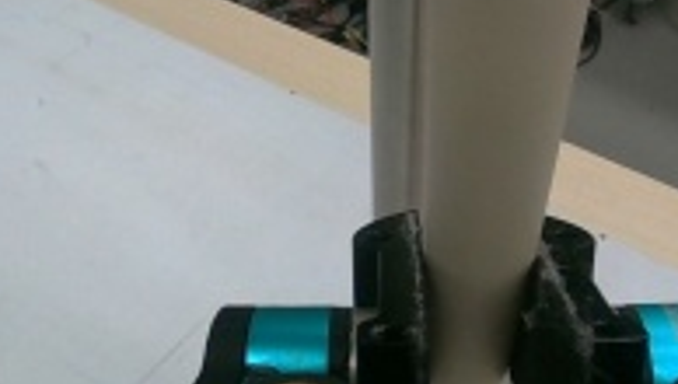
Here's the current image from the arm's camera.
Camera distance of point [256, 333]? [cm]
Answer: 8.5 centimetres
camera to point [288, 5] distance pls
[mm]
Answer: 1718 millimetres
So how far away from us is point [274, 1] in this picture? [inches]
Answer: 68.0 inches
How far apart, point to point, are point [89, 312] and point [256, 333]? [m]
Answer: 0.296 metres
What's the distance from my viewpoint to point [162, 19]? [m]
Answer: 0.534 metres
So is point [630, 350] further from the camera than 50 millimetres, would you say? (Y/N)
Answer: Y
